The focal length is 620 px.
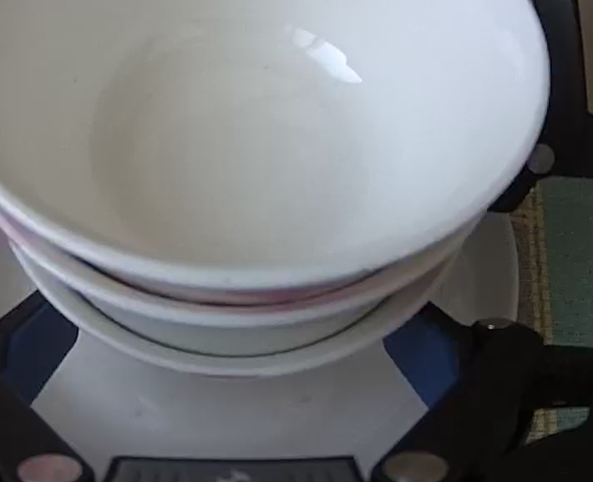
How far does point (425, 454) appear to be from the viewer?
0.070 m

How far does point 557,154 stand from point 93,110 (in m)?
0.100

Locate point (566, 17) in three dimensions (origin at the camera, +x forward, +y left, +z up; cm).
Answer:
(11.6, -5.7, 4.4)

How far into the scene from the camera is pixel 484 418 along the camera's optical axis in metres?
0.077

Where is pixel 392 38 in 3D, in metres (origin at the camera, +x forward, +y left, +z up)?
(0.132, -0.022, 0.044)

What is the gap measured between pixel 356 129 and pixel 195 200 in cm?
3.8

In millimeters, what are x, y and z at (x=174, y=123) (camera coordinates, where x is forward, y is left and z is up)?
(134, 27, 26)

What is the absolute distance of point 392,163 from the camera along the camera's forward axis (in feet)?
0.426

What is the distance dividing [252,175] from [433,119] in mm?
40

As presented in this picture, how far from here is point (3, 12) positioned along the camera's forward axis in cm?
10.5

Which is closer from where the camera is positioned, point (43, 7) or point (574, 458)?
point (574, 458)

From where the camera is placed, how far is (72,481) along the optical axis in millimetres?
62

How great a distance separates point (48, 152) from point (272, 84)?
5.4 cm

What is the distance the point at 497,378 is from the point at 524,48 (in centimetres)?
5.5

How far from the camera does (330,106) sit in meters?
0.139

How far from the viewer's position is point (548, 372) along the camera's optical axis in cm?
9.3

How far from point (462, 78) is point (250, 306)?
2.72 inches

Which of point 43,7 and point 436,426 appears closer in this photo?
point 436,426

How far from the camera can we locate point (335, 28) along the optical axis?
0.459 feet

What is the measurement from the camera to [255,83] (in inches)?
5.53
